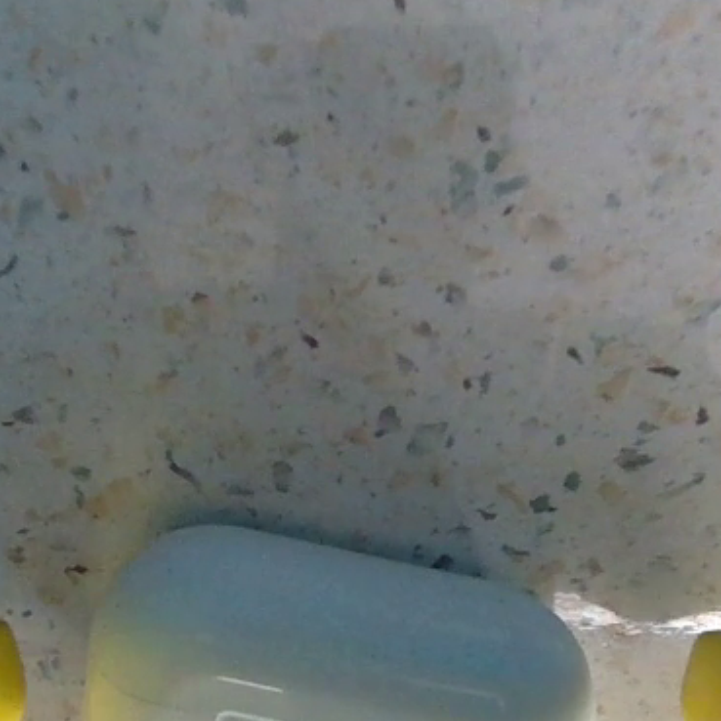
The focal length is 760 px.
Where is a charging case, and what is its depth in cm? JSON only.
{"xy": [340, 645], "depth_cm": 8.1}
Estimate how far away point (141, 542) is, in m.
0.099
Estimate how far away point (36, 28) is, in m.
0.080
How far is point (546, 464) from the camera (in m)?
0.093
